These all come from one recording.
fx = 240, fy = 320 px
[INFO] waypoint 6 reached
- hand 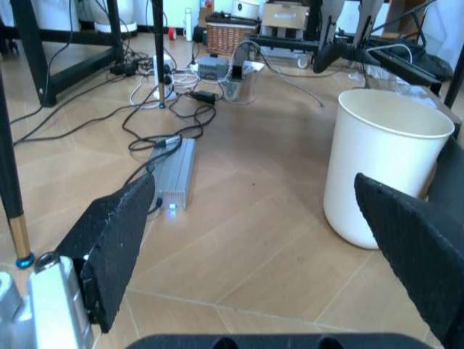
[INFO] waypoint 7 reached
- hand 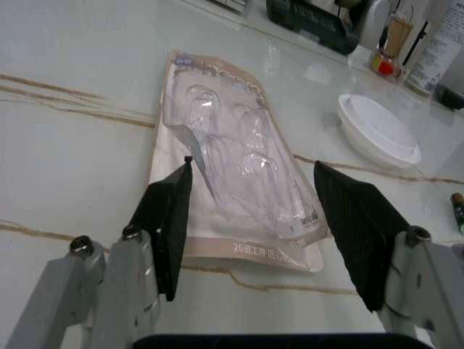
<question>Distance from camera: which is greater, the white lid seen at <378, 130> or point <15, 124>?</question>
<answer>The white lid seen at <378, 130></answer>
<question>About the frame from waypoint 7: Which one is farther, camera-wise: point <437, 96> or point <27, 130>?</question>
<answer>Point <437, 96></answer>
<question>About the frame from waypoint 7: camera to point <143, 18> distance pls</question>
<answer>27.6 centimetres</answer>
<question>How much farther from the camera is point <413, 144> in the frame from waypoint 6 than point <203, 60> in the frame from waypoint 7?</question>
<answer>20.7 centimetres</answer>
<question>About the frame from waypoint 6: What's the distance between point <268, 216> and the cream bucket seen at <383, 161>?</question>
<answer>30.2 centimetres</answer>
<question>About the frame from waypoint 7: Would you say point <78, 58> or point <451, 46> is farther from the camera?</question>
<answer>Point <451, 46></answer>
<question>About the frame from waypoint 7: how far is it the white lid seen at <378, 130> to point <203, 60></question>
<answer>19.2 centimetres</answer>
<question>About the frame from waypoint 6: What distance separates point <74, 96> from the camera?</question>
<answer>122.2 centimetres</answer>
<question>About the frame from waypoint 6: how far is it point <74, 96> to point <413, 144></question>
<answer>143.2 centimetres</answer>
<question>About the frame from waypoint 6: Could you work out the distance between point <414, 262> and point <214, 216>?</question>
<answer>58.7 centimetres</answer>
